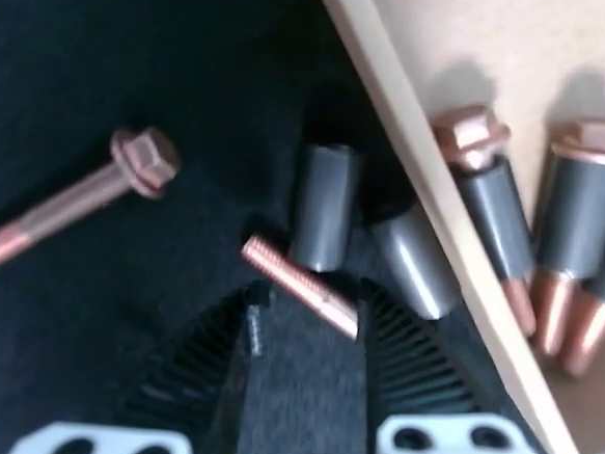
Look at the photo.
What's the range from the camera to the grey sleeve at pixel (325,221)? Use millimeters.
129mm
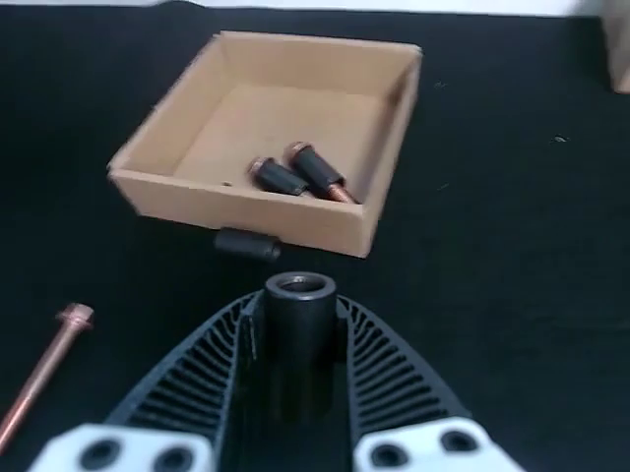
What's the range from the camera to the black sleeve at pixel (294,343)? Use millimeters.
120mm
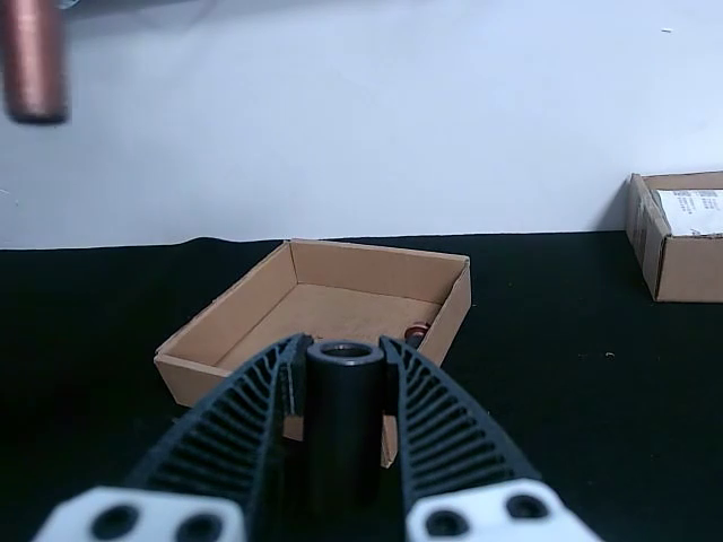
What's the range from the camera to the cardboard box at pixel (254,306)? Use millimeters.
396mm
